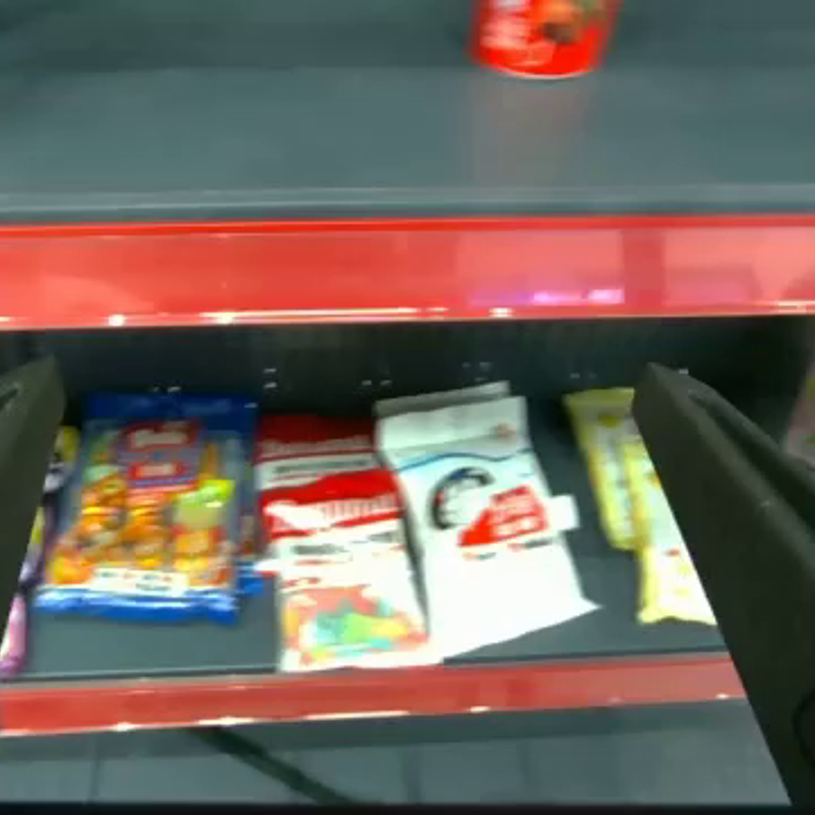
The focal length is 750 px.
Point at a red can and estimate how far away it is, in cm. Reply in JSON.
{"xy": [542, 37], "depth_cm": 36.8}
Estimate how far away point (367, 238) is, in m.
0.289
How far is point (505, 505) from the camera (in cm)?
63.8
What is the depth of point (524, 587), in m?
0.609
